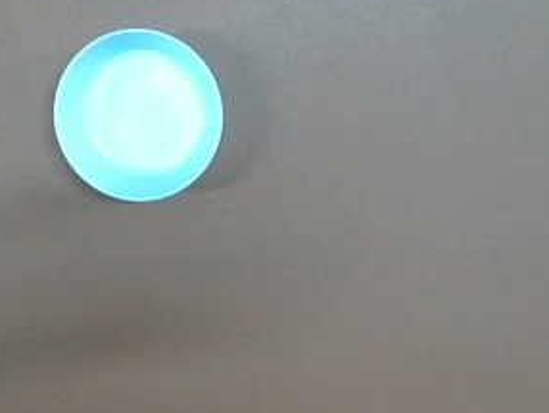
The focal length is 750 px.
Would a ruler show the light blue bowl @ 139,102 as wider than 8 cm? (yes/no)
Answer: Yes
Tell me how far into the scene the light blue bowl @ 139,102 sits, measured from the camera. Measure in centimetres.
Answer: Around 55.8 cm.
